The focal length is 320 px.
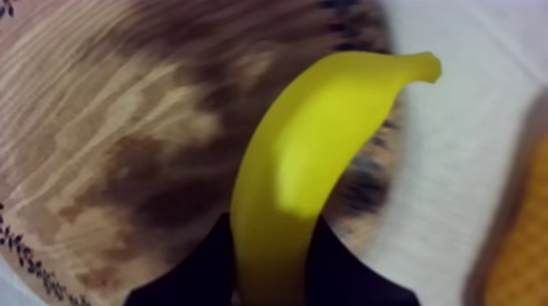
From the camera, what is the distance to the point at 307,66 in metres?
0.16

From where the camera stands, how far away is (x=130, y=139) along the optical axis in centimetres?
16.3

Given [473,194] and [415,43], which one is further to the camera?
[473,194]

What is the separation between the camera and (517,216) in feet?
0.64

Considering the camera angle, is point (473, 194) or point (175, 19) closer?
point (175, 19)

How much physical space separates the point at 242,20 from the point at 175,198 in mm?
104

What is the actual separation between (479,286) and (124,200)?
0.905 feet

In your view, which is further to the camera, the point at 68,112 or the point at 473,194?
the point at 473,194

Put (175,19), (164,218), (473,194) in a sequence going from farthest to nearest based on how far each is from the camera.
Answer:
(473,194) → (164,218) → (175,19)

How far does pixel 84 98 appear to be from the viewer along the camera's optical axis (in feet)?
0.51

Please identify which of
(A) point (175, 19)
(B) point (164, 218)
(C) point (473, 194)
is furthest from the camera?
(C) point (473, 194)

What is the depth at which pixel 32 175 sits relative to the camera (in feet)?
0.52

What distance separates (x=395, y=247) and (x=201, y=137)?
141 mm

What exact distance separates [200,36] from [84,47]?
0.07m

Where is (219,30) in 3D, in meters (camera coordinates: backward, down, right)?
(-0.155, -0.065, -0.033)

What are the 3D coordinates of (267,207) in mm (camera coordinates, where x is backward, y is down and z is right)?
(-95, 16, -5)

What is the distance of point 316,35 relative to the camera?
0.16m

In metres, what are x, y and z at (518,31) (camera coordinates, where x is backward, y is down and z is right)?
(-0.174, -0.091, 0.174)

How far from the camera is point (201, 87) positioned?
161 millimetres

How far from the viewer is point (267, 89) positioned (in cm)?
16.4

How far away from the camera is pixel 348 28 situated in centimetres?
15.4

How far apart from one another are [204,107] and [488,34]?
0.19 m

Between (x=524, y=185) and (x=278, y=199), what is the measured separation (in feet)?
0.71
